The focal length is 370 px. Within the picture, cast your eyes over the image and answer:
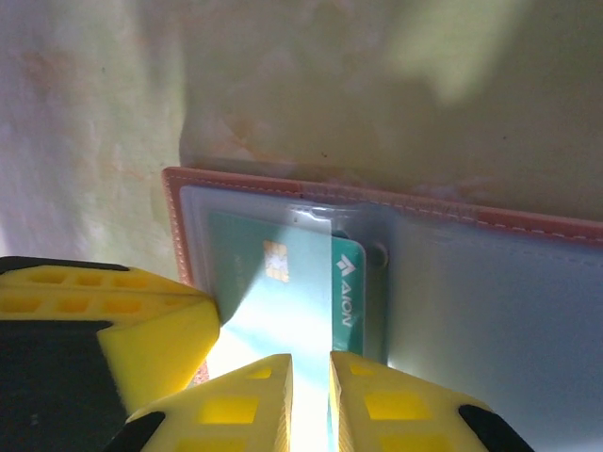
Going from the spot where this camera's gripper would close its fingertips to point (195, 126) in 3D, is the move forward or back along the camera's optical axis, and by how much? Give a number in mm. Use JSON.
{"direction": "forward", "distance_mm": 25}

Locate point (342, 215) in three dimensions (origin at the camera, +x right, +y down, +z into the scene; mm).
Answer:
(9, -3, 85)

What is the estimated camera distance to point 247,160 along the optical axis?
0.109 meters

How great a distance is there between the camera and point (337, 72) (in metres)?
0.084

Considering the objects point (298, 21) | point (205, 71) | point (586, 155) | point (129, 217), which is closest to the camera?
point (586, 155)

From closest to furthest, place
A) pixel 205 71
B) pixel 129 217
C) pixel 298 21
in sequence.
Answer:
1. pixel 298 21
2. pixel 205 71
3. pixel 129 217

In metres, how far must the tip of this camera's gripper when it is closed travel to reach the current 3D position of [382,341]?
0.020

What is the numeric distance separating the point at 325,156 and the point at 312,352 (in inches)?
2.14

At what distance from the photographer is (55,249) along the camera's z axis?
227mm

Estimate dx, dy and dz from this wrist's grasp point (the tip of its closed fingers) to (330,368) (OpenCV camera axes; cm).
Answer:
(0.5, 0.0, 0.1)

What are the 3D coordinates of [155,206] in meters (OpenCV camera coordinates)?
(-0.059, -0.008, 0.145)

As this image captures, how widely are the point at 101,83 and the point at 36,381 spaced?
0.110m

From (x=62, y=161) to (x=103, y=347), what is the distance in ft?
0.441

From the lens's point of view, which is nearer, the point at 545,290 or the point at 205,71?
the point at 545,290

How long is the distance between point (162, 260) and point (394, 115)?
0.380ft

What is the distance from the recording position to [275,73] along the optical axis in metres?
0.094

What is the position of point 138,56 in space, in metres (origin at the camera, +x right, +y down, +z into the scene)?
(-0.056, -0.058, 0.123)

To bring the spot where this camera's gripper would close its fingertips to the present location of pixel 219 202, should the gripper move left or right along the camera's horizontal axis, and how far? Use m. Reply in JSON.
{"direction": "left", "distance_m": 0.027}

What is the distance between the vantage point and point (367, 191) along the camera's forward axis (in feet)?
0.288

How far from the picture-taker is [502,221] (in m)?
0.072

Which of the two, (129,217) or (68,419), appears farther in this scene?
(129,217)

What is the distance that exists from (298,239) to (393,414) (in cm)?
4.4

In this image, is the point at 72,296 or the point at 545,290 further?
the point at 72,296

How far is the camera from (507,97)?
6.6cm

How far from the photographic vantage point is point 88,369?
0.289 ft

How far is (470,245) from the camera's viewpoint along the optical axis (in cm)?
7.4

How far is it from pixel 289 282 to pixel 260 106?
48 mm
